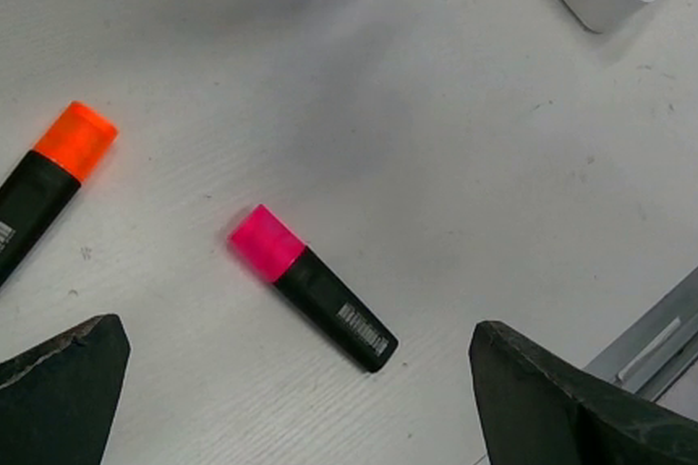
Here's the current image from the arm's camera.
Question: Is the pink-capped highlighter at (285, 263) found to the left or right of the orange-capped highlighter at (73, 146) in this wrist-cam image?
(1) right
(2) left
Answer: 1

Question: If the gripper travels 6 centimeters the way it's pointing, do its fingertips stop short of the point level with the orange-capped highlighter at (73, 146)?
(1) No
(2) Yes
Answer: 2

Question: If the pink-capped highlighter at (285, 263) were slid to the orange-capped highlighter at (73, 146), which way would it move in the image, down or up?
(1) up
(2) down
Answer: 1

